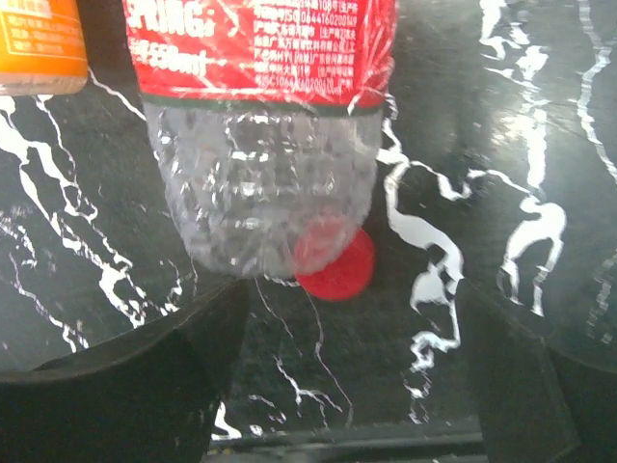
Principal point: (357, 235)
<question>Taking the camera as the origin, where is the red label? Express it as x, y, z in cm along x right, y up, z backward.</question>
<answer>(-1.2, 3.8, -8.6)</answer>
<question>How far is the bottle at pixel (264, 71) from the fingertips along the camera's axes (x right, y up, z backward)? Express x, y, z in cm as the signed offset from the fingertips to it.</question>
<answer>(-1.7, 5.3, 6.3)</answer>
